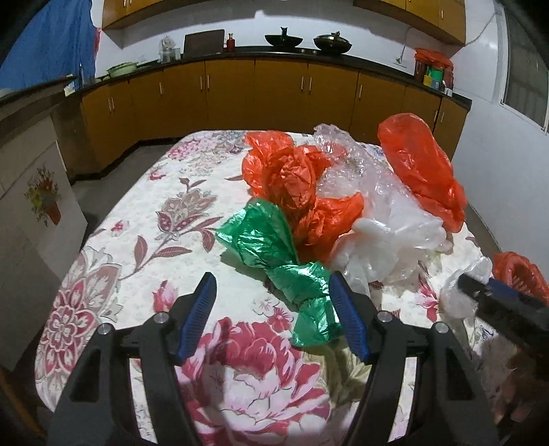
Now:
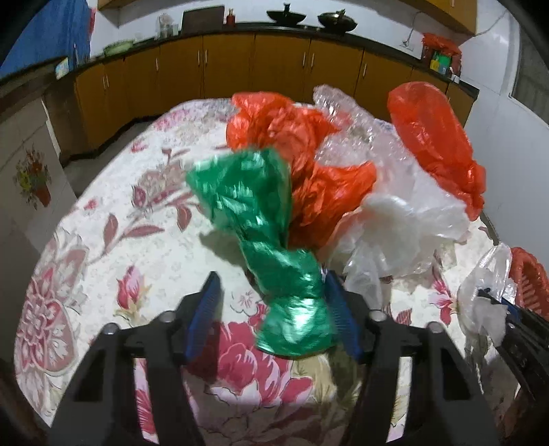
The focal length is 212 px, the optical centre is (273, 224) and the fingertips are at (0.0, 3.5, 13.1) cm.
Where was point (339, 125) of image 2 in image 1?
[335, 160]
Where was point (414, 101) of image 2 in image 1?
[400, 131]
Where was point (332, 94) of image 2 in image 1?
[329, 131]
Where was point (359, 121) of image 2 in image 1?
[352, 155]
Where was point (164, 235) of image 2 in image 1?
[192, 255]
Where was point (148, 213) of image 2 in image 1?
[175, 236]
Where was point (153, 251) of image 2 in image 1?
[183, 268]
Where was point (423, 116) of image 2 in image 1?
[409, 144]
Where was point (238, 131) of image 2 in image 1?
[252, 167]
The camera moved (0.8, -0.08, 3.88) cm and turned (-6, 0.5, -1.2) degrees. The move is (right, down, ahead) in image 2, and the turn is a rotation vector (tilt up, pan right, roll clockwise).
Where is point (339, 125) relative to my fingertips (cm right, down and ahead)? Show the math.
In image 1: (335, 160)
Lens distortion: too large to triangulate
Estimated depth ~ 15.6 cm
Right of the camera ~ 5.5 cm
Down from the camera ~ -8.3 cm
From the fingertips = (right, down, depth) - fingertips = (5.5, -8.3, 15.6) - (0.0, 3.5, 13.1) = (5.5, -11.8, 2.5) cm
Between the fingers? no
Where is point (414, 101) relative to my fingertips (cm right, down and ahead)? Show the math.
In image 1: (400, 131)
Lens distortion: too large to triangulate
Estimated depth ~ 16.7 cm
Right of the camera ~ 15.9 cm
Down from the camera ~ -13.8 cm
From the fingertips = (right, down, depth) - fingertips = (15.9, -13.8, 16.7) - (0.0, 3.5, 13.1) = (15.9, -17.3, 3.6) cm
Between the fingers? no
